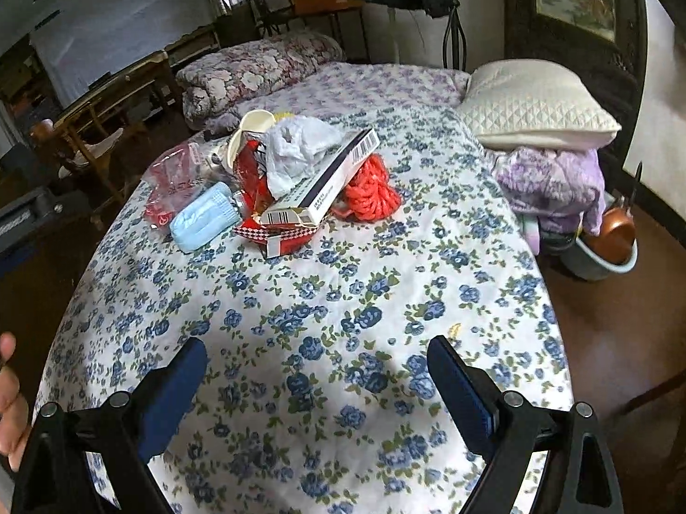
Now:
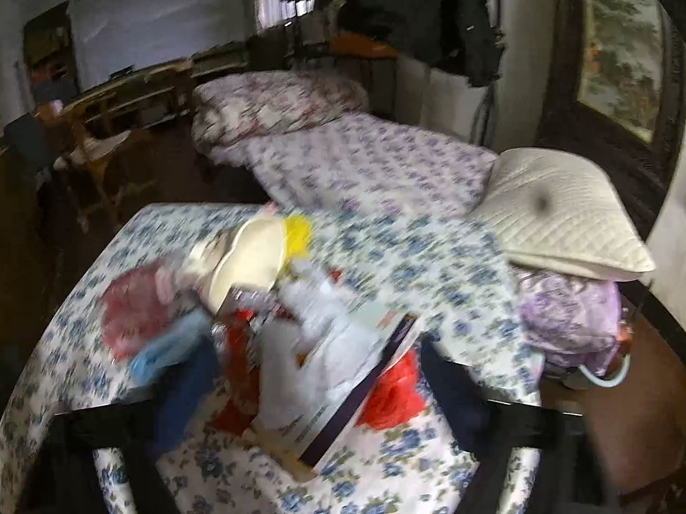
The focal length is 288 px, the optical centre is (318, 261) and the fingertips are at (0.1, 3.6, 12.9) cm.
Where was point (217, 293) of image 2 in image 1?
[233, 152]
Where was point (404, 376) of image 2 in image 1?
[375, 173]
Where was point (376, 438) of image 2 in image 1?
[369, 232]
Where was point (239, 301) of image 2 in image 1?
[248, 136]
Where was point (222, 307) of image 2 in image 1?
[237, 154]
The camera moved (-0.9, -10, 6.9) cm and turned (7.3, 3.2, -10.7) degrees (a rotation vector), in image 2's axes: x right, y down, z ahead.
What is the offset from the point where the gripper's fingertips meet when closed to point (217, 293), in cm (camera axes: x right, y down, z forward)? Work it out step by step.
Match in image 1: (233, 152)
Lens distortion: too large to triangulate
Depth by eye ≈ 18.0 cm
Right of the camera ≈ -6.6 cm
Down from the camera ≈ 2.1 cm
Offset = (right, down, depth) − fingertips = (-6.6, 2.1, 18.0) − (0.1, 3.6, 12.9) = (-6.7, -1.5, 5.1) cm
If I closed now, would that point be between the fingertips? no
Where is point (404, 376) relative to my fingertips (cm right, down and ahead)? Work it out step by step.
Match in image 1: (375, 173)
Lens distortion: too large to triangulate
Depth by eye ≈ 15.3 cm
Right of the camera ≈ 5.0 cm
Down from the camera ≈ 6.8 cm
Offset = (right, down, depth) − fingertips = (5.0, 6.8, 15.3) − (0.1, 3.6, 12.9) = (4.9, 3.2, 2.4) cm
If I closed now, would that point be between the fingertips? no
